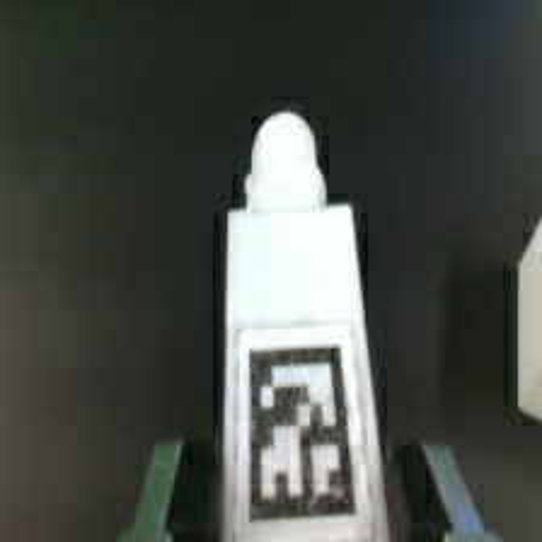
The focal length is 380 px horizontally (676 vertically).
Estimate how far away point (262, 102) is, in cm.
15.3
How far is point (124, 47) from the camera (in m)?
0.164
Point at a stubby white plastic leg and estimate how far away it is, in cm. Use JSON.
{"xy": [301, 448], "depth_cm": 7.4}
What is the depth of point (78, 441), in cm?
10.9
